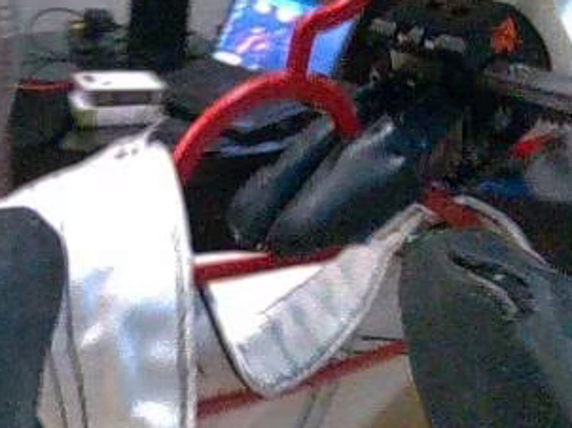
The image puts the spot at [512, 277] at a depth of 8 cm.
The spot at [463, 35] is at a depth of 24 cm.
From where the picture was taken, the spot at [400, 112] is about 22 cm away.
Of the spot at [379, 112] and the spot at [4, 281], nearest the camera position is the spot at [4, 281].
The image puts the spot at [413, 180] at a depth of 22 cm.
The spot at [442, 50] sits 23 cm from the camera.
